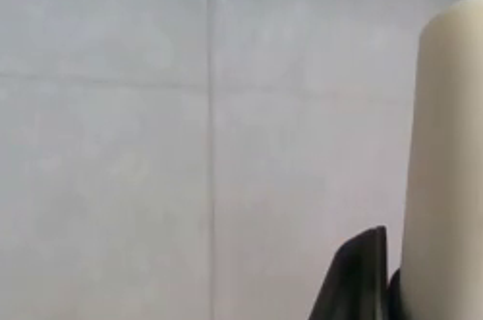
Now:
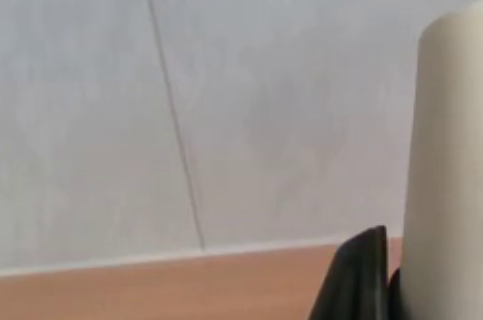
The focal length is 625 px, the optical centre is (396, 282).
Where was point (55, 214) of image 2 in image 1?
out of view
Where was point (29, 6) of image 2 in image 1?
[110, 226]
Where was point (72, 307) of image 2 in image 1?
out of view
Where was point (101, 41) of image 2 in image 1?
[161, 254]
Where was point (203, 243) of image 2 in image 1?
out of view
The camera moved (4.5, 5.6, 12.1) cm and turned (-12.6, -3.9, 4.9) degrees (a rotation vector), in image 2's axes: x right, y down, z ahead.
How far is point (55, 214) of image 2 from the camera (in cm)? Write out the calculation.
Same point in image 1: out of view, so can't triangulate
Depth ≈ 64.7 cm
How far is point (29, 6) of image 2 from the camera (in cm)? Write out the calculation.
Same point in image 1: (110, 226)
Lens distortion: too large to triangulate
Depth ≈ 51.4 cm
